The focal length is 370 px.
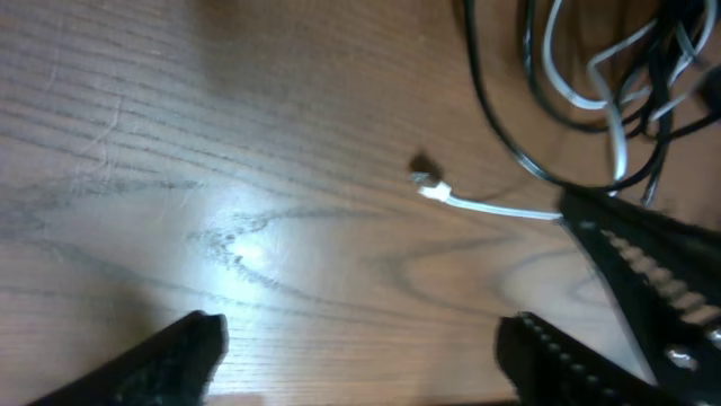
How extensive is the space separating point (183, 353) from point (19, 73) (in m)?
0.137

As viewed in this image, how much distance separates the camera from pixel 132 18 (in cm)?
14.2

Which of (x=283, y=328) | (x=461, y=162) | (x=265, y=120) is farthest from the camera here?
(x=283, y=328)

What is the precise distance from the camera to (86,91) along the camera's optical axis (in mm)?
148

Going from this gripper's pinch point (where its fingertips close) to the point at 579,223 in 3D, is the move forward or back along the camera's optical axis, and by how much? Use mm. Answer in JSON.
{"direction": "forward", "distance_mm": 39}

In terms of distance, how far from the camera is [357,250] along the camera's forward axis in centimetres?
23.3

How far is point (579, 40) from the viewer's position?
8.17 inches

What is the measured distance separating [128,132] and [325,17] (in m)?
0.101

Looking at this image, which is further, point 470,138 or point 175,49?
point 470,138

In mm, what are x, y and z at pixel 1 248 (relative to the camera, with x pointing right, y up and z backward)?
(-167, -21, -167)

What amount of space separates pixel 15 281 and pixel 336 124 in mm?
174

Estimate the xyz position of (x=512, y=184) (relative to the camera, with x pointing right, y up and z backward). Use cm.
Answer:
(10.0, 1.3, -24.6)

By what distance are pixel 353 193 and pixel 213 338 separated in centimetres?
12.6

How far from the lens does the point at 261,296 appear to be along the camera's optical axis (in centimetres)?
22.7

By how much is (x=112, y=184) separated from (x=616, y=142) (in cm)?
30.9

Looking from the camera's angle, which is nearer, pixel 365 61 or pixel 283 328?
pixel 365 61

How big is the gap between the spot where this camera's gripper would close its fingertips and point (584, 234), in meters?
0.095

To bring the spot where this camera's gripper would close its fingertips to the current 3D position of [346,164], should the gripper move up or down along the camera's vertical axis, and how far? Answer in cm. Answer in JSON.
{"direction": "up", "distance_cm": 5.5}

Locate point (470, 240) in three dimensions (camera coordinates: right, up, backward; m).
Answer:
(0.076, -0.026, -0.259)

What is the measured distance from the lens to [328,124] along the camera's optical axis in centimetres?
18.7

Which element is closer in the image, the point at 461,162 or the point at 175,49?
the point at 175,49

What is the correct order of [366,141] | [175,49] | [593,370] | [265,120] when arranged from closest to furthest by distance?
[593,370] → [175,49] → [265,120] → [366,141]

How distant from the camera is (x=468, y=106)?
0.207 metres

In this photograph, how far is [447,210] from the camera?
240mm

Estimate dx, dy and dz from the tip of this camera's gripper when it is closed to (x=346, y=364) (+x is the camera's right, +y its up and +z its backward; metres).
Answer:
(-0.012, -0.091, -0.188)

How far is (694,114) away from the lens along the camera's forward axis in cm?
26.8

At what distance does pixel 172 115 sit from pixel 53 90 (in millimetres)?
43
